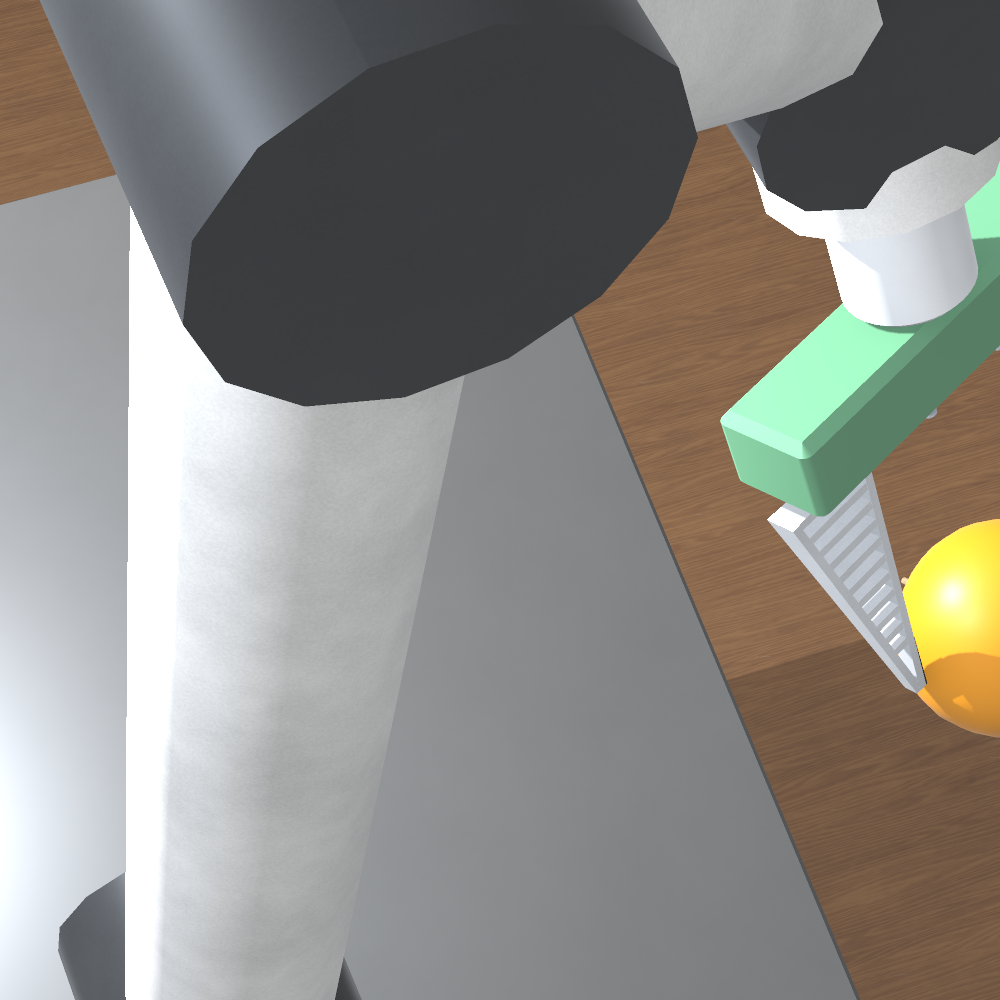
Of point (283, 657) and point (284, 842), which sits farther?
point (284, 842)

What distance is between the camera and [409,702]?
3.454 feet

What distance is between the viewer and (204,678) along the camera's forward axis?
1.768 ft

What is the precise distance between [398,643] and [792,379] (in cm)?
17.9

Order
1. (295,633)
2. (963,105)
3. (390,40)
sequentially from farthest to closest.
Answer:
(963,105) > (295,633) > (390,40)

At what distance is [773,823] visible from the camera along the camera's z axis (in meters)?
1.020

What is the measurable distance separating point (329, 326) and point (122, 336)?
0.784 m

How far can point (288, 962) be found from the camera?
2.231 ft

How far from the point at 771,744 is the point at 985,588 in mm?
1306

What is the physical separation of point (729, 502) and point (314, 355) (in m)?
1.788

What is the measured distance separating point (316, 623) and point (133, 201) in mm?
151

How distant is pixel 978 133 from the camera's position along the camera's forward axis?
0.617 m

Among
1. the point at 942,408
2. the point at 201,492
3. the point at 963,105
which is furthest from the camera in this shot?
the point at 942,408

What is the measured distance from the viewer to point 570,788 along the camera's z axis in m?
1.030

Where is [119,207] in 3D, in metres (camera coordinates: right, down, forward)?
(-0.200, -0.154, 1.199)

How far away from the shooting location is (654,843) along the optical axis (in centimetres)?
101.6

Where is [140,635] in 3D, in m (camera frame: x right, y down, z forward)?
(-0.087, 0.033, 0.552)

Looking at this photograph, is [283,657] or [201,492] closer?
[201,492]

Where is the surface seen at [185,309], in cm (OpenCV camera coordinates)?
(-5.1, -3.1, 37.2)

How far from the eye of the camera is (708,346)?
2.257 metres

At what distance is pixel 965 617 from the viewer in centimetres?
75.2

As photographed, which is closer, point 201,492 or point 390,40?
point 390,40

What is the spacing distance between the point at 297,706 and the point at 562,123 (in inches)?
8.36
